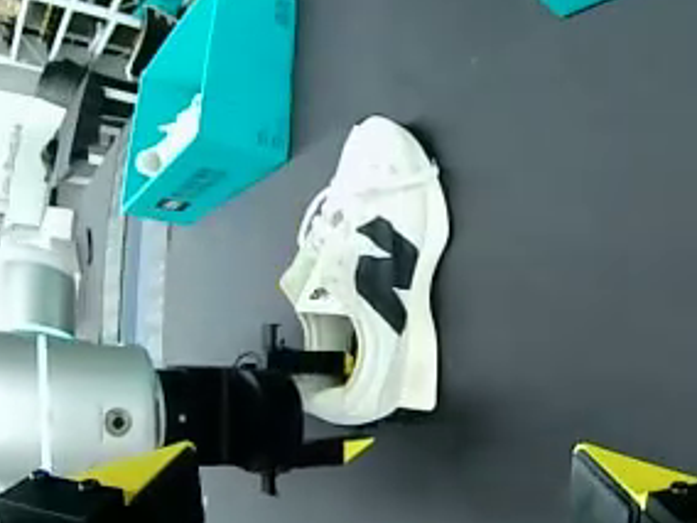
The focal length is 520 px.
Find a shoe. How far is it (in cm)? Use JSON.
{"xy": [357, 281], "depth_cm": 42.0}
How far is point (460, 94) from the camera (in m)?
0.471
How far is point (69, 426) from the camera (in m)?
0.247
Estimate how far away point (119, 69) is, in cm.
437.4
